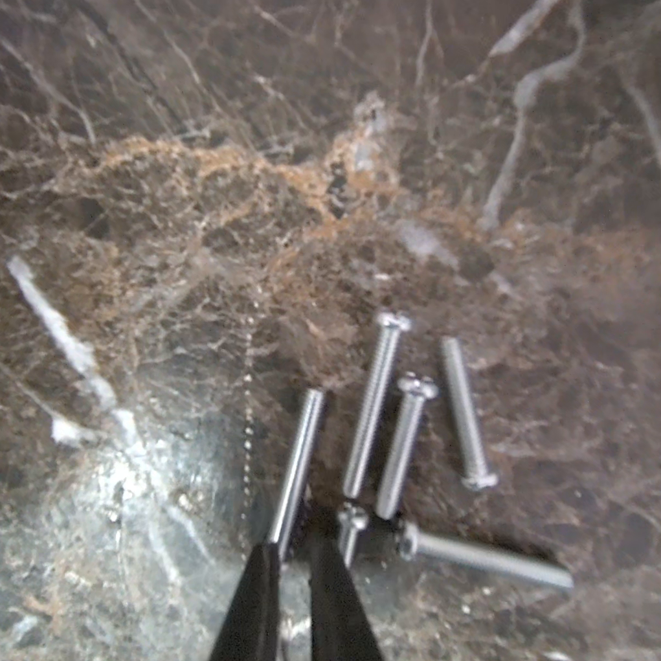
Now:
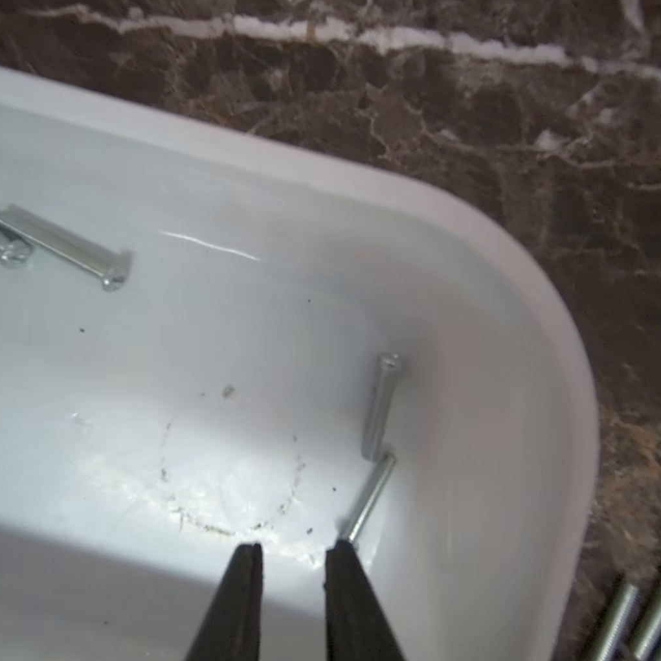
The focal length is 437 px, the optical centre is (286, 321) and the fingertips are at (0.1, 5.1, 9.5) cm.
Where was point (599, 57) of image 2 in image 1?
out of view
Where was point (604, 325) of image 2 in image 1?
[215, 23]
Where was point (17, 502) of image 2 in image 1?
out of view
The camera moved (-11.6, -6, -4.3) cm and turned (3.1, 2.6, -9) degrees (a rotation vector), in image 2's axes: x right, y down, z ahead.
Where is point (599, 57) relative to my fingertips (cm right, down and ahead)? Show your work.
Match in image 1: out of view, so can't triangulate
Estimated depth ≈ 13.8 cm
Right of the camera ≈ 9.9 cm
Down from the camera ≈ -7.8 cm
From the fingertips = (right, down, depth) - fingertips = (9.9, -7.8, 13.8) - (0.1, 5.1, 9.5) = (9.8, -12.9, 4.3) cm
Between the fingers? no
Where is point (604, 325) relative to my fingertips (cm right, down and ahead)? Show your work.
Match in image 1: (215, 23)
Lens distortion: small
Without the rotation = (215, 23) rotated by (-3.1, -2.6, 9) degrees = (242, 46)
Parallax in x = 242 - 604 = -362 px
Pixels from centre = 242 - 286 = -44 px
Depth = (focal length × move right - pixels from centre × move ahead) / parallax = (437 × (-11.6) - (-44) × (-4.3)) / (-362) = (-5069.2 - 189.2) / (-362) = -5258.4 / (-362) = 14.5 cm
Right of the camera = (x - centre x) × depth / focal length = (604 - 286) × 14.5 / 437 = 10.6 cm
Down from the camera = (y - centre y) × depth / focal length = (325 - 321) × 14.5 / 437 = 0.1 cm
From the fingertips = (right, down, depth) - fingertips = (10.6, 0.1, 14.5) - (0.1, 5.1, 9.5) = (10.5, -5.0, 5.0) cm
Between the fingers? no
